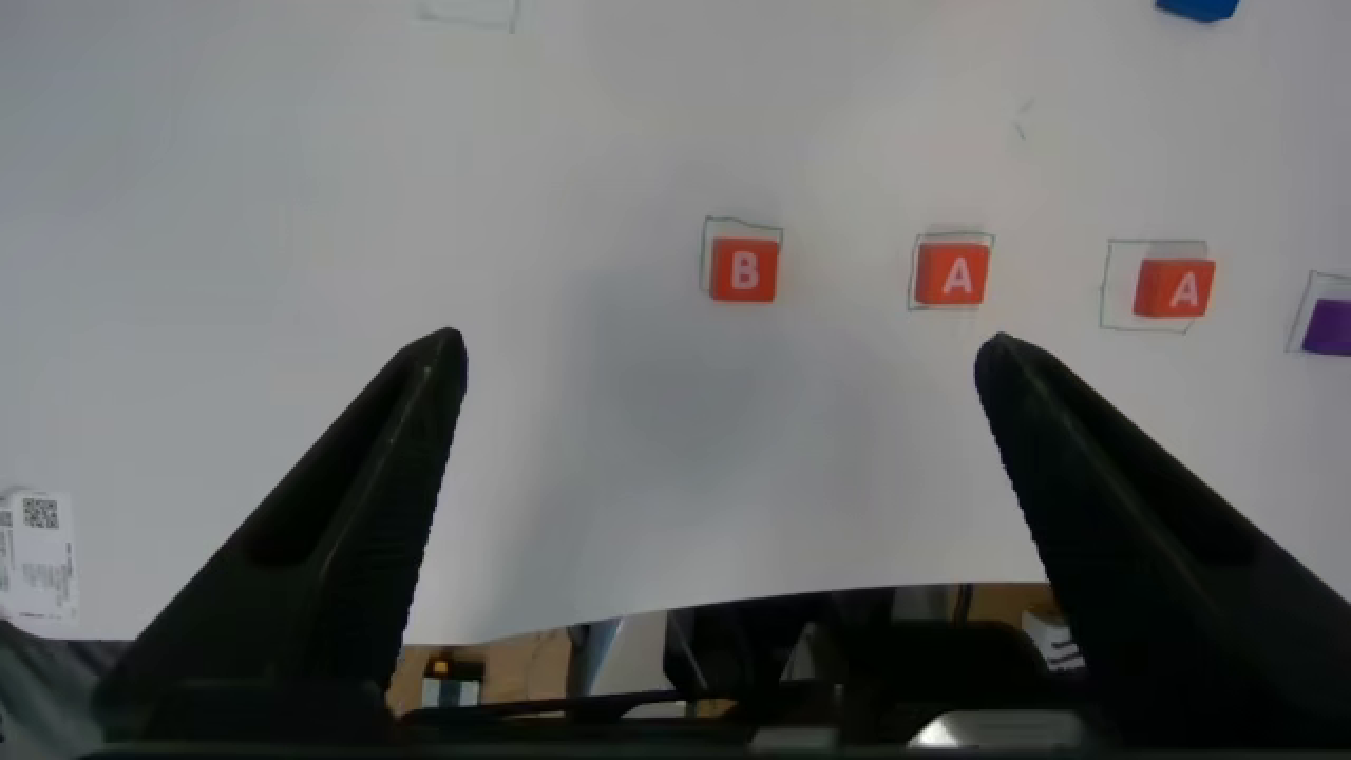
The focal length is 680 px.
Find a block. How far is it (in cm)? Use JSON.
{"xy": [1174, 281], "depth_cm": 35.0}
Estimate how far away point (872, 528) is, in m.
0.390
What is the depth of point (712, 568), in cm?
38.7
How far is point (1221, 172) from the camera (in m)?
0.350
